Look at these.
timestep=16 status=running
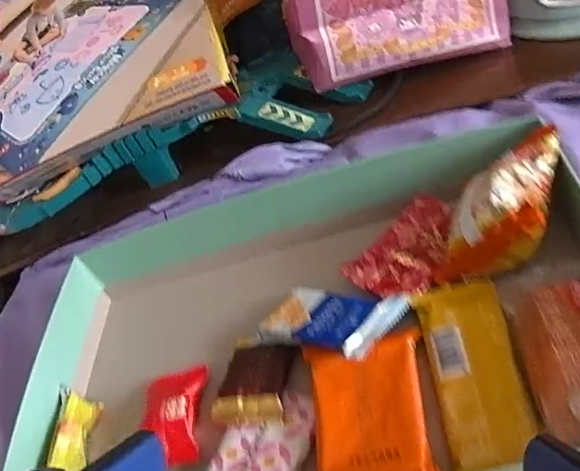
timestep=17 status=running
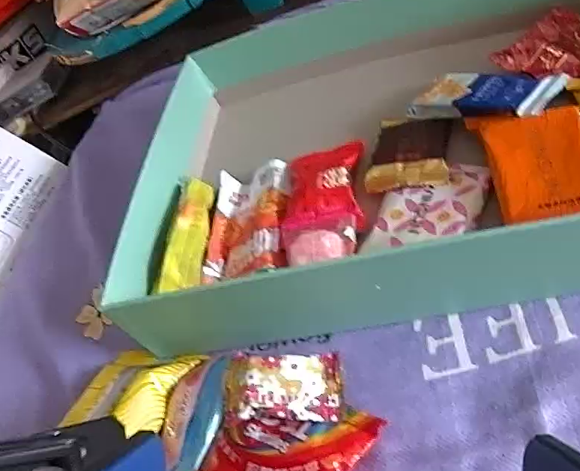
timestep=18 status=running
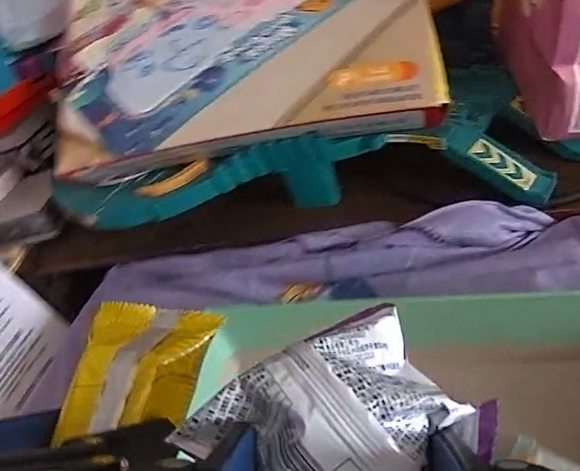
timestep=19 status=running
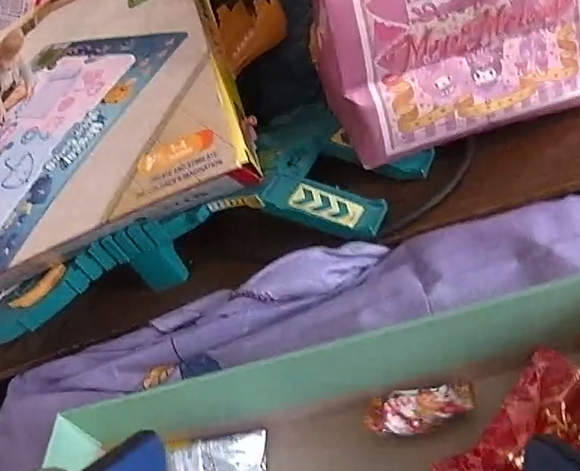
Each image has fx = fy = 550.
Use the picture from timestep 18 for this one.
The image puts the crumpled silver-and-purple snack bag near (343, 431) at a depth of 132 mm.
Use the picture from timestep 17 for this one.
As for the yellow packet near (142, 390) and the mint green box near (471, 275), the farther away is the yellow packet.
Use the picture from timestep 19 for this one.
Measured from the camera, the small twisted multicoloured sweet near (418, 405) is 274 mm away.
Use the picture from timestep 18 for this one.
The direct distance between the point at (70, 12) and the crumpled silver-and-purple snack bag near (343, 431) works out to 480 mm.
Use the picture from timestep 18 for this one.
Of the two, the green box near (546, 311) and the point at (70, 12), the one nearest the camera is the green box near (546, 311).
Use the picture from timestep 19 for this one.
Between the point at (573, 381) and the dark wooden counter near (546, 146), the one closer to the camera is the point at (573, 381).
